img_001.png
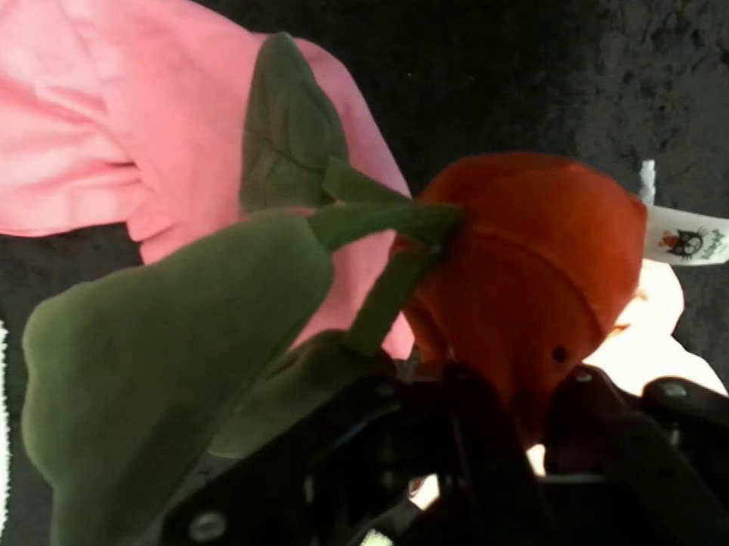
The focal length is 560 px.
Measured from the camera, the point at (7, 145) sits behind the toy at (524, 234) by 126 mm.
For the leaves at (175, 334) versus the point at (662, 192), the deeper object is the point at (662, 192).
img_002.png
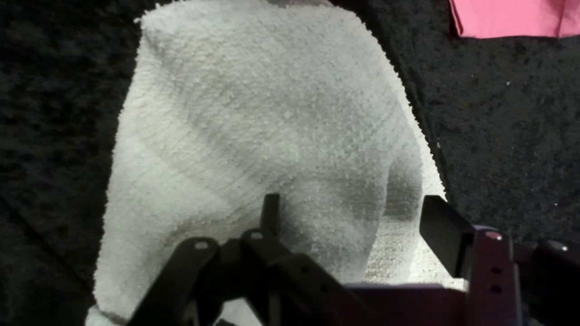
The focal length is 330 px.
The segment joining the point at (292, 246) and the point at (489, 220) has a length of 179 mm.
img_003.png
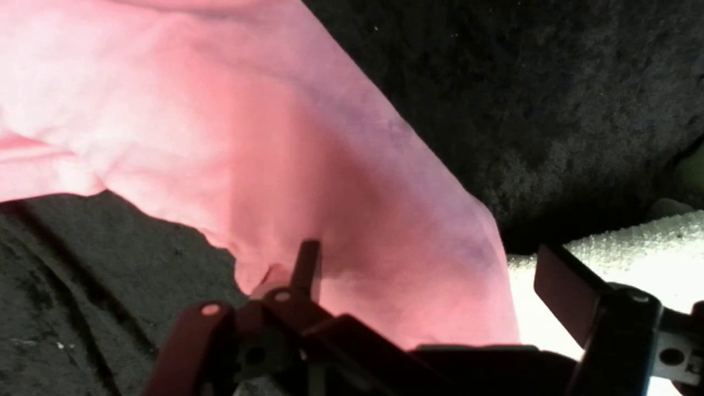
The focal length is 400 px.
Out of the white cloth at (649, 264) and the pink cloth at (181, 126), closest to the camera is the pink cloth.
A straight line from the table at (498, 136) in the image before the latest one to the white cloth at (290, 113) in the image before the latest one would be 175 mm long.
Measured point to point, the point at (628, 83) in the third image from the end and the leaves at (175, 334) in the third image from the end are 336 mm apart.
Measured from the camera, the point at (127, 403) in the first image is 124 mm away.
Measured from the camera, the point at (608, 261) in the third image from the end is 135 mm away.
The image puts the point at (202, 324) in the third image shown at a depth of 100 mm.
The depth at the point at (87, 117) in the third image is 165 mm.
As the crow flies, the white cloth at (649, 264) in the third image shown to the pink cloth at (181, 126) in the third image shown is 224 mm.
